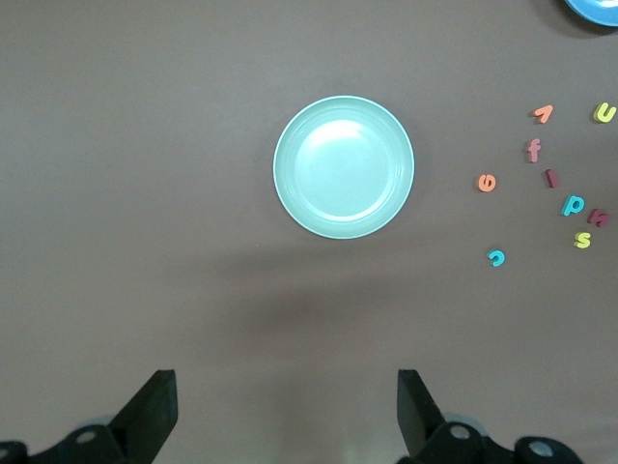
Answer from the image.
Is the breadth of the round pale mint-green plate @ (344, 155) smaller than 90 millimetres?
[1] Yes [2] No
2
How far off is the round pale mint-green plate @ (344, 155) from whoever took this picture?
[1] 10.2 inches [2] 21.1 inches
2
